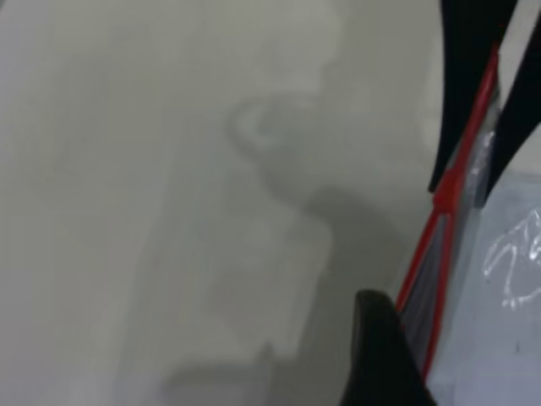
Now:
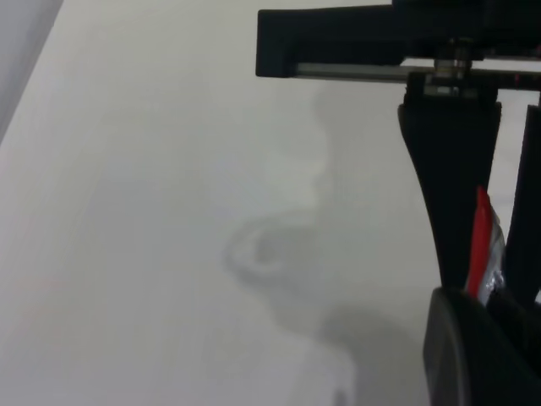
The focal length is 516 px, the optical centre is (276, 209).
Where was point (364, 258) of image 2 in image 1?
[357, 148]
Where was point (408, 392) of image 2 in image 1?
[378, 264]
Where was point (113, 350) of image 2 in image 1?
[118, 197]
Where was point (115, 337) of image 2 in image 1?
[120, 186]
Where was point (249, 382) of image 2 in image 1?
[240, 240]
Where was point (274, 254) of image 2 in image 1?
[274, 133]
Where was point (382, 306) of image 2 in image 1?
[366, 192]
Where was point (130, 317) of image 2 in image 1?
[135, 171]
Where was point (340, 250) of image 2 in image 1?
[336, 138]
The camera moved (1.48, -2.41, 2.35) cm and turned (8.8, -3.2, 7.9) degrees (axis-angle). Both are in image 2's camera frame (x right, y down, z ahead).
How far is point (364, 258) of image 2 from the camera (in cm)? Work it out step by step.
Match in image 1: (357, 148)
Lens distortion: small
Without the rotation = (357, 148) rotated by (-8.8, 3.2, -7.9) degrees = (382, 215)
Disparity in y = 215 - 258 = -43 px
Pixels from centre = 215 - 209 = 6 px
Depth = (focal length · move down - pixels from centre · move ahead) / disparity = (516 · (-2.41) - 6 · 2.35) / (-43) = (-1243.56 - 14.1) / (-43) = -1257.66 / (-43) = 29.2 cm
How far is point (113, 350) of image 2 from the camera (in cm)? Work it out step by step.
Match in image 1: (118, 197)
Lens distortion: small
Without the rotation = (118, 197) rotated by (-8.8, 3.2, -7.9) degrees = (153, 296)
Disparity in y = 296 - 350 = -54 px
Pixels from centre = 296 - 209 = 87 px
Depth = (focal length · move down - pixels from centre · move ahead) / disparity = (516 · (-2.41) - 87 · 2.35) / (-54) = (-1243.56 - 204.45) / (-54) = -1448.01 / (-54) = 26.8 cm
